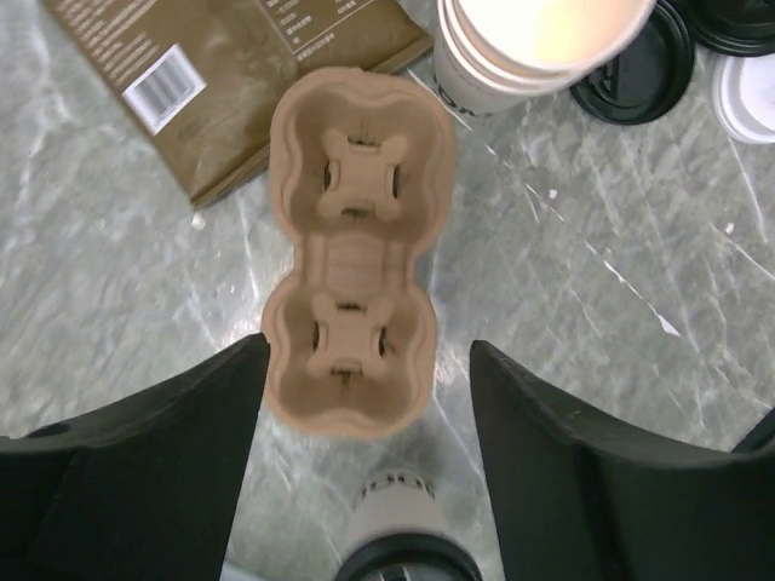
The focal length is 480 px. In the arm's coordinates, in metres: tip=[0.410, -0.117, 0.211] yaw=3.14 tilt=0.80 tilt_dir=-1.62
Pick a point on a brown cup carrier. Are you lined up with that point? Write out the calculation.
Brown cup carrier: at (361, 154)
Where the gripper would land, going straight down: (366, 303)
Offset right in the picture ≈ -0.004 m
Offset up in the picture ≈ 0.095 m
Picture right, in the arm's axes = (cos(yaw), sin(yaw)) = (cos(3.14), sin(3.14)) = (-1.000, 0.002)
Picture up, in the arm's axes = (-sin(yaw), cos(yaw)) = (-0.002, -1.000)
Move = offset right × picture right + offset up × picture up = -0.004 × (-1.000, 0.002) + 0.095 × (-0.002, -1.000) = (0.004, -0.095) m
Target = tip + move = (0.410, -0.117) + (0.004, -0.095) = (0.414, -0.212) m
Distance to move = √(0.004² + (-0.095)²) = 0.095 m
Lined up (within 0.02 m)? 0.095 ≥ 0.02, so no
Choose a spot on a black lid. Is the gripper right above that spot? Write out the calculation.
Black lid: at (636, 87)
Where the gripper would land, going straight down: (366, 303)
Offset right in the picture ≈ 0.193 m
Offset up in the picture ≈ 0.150 m
Picture right, in the arm's axes = (cos(yaw), sin(yaw)) = (cos(3.14), sin(3.14)) = (-1.000, 0.002)
Picture up, in the arm's axes = (-sin(yaw), cos(yaw)) = (-0.002, -1.000)
Move = offset right × picture right + offset up × picture up = 0.193 × (-1.000, 0.002) + 0.150 × (-0.002, -1.000) = (-0.193, -0.150) m
Target = tip + move = (0.410, -0.117) + (-0.193, -0.150) = (0.217, -0.267) m
Distance to move = √((-0.193)² + (-0.150)²) = 0.244 m
Lined up (within 0.02 m)? 0.244 ≥ 0.02, so no
